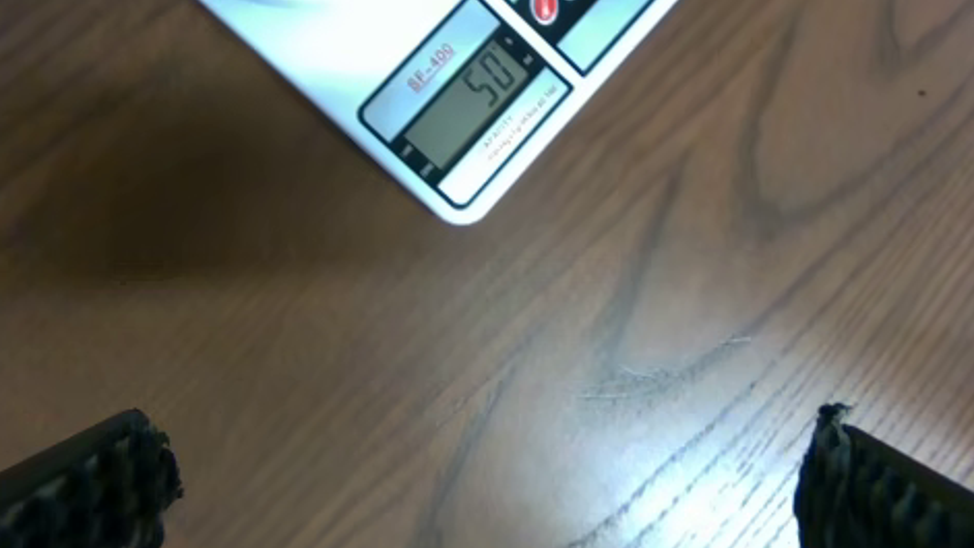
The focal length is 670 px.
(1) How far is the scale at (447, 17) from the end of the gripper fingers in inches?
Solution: The gap is 8 inches.
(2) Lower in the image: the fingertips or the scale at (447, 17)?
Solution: In the image, the fingertips appear lower than the scale at (447, 17).
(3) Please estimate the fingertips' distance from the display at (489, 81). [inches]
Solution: 7 inches away.
